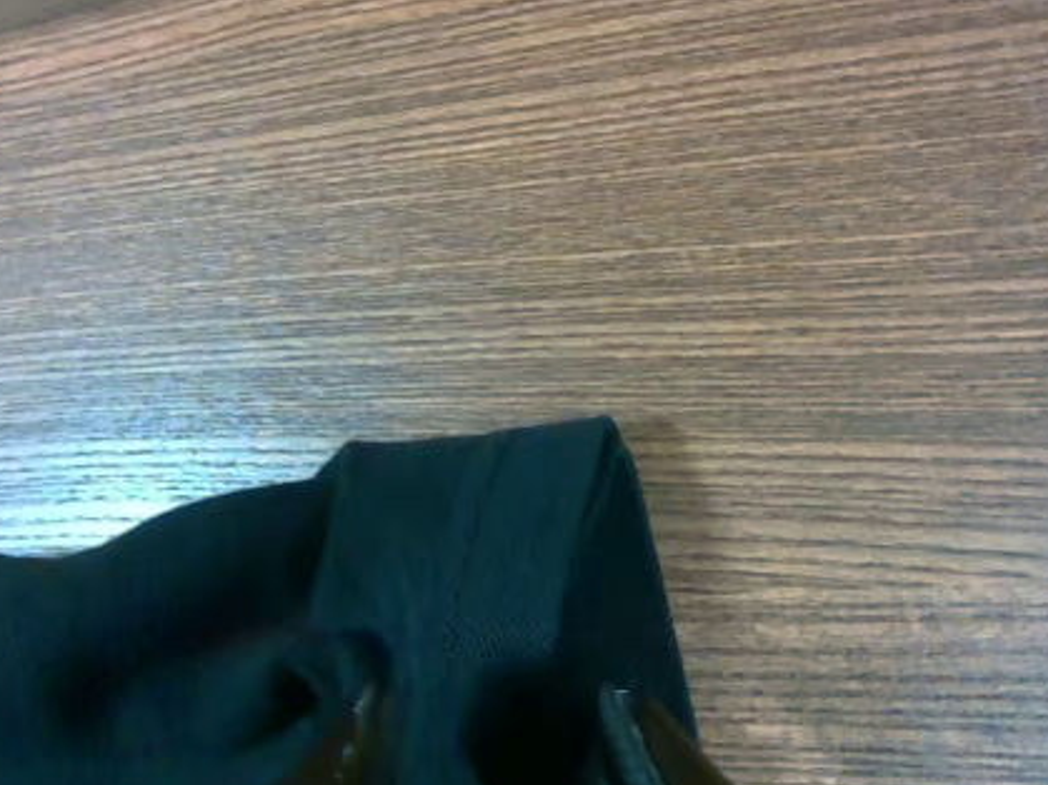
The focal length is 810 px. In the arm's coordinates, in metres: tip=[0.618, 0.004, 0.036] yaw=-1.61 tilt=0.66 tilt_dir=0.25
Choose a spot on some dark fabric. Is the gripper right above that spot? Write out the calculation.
Dark fabric: at (31, 716)
Where the gripper would land: (568, 683)
Gap right in the picture ≈ -0.102 m
Gap up in the picture ≈ -0.009 m
Picture right, in the arm's axes = (cos(yaw), sin(yaw)) = (cos(-1.61), sin(-1.61)) = (-0.039, -0.999)
Picture up, in the arm's axes = (-sin(yaw), cos(yaw)) = (0.999, -0.039)
Move = gap right × picture right + gap up × picture up = -0.102 × (-0.039, -0.999) + (-0.009) × (0.999, -0.039) = (-0.005, 0.102) m
New position = tip + move = (0.618, 0.004) + (-0.005, 0.102) = (0.613, 0.106) m
Distance to move = √((-0.005)² + 0.102²) = 0.102 m
Lined up (within 0.02 m)? 0.102 ≥ 0.02, so no
